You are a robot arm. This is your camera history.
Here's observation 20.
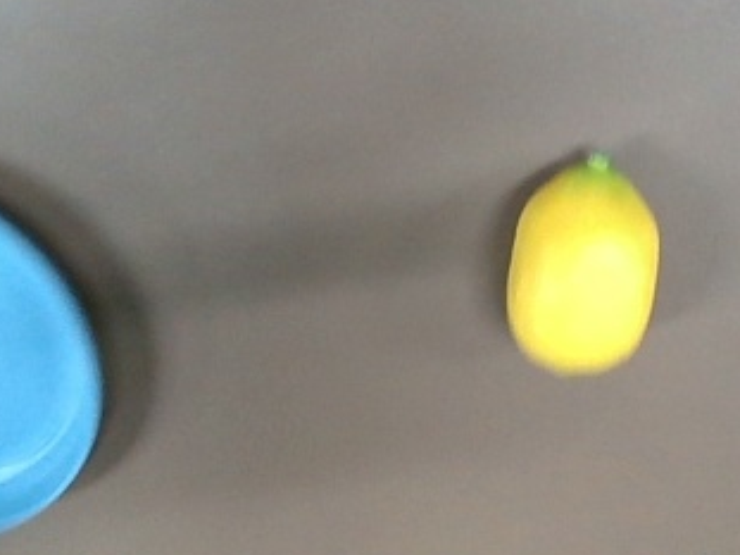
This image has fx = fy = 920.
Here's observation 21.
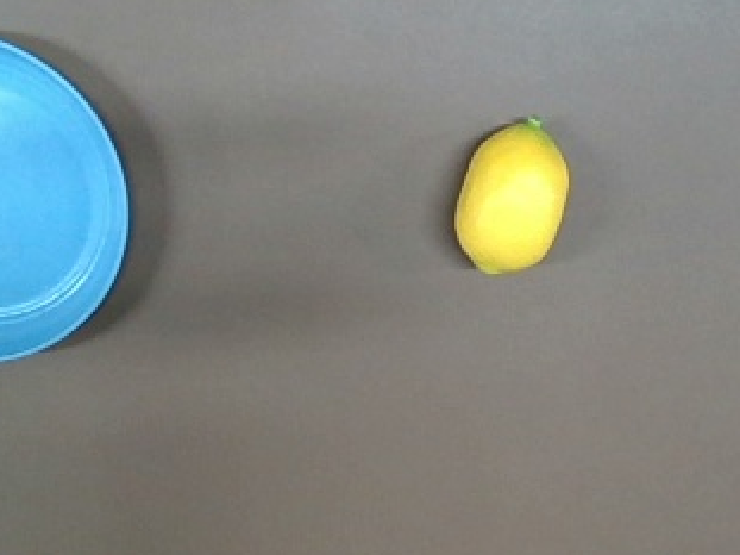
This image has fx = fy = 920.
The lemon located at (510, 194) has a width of 6.0 cm.
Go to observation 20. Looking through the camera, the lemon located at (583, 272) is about 34.5 cm away.
